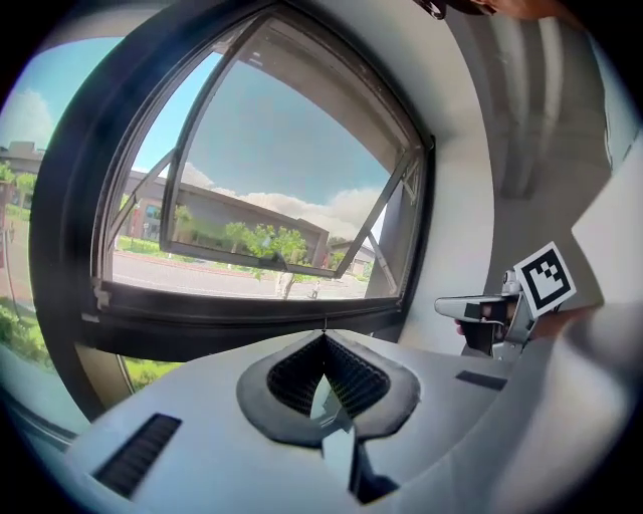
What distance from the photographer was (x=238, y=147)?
13.42 inches

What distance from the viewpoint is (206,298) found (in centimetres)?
21.1

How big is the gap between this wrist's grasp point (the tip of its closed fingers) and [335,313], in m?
0.287

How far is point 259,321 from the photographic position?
0.830 feet

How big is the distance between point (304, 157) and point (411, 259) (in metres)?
0.549

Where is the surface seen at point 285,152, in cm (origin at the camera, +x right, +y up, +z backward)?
(-11.4, 32.5, -40.9)

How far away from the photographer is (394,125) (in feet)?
1.554

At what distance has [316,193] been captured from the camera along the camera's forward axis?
1.760 feet

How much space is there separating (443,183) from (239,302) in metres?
0.842

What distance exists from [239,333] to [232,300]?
0.059 meters

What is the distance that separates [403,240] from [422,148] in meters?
0.451

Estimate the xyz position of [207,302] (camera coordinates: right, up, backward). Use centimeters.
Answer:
(-18.9, -7.4, -20.9)

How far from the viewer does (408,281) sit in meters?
0.569

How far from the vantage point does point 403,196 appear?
2.117 ft

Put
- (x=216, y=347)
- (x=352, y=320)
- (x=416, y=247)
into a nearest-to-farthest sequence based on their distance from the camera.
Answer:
(x=216, y=347) < (x=352, y=320) < (x=416, y=247)

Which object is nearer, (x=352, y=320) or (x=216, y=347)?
(x=216, y=347)

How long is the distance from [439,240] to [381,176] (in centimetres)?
37.8

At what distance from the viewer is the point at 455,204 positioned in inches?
19.15

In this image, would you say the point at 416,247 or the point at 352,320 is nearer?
the point at 352,320

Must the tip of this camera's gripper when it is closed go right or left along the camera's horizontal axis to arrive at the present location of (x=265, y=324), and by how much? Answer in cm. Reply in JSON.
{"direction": "left", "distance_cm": 11.4}

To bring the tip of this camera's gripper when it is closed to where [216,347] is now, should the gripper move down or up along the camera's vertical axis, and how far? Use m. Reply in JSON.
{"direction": "down", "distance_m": 0.097}

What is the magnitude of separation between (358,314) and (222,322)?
0.354 meters

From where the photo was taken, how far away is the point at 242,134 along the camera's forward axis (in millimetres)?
325

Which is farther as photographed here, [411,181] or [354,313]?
[411,181]

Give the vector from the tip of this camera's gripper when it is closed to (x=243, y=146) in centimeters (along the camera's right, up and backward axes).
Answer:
(-23.2, 36.9, -23.6)

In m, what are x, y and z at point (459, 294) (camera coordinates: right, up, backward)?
(0.499, -0.137, -0.438)

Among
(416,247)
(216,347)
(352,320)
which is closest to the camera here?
(216,347)
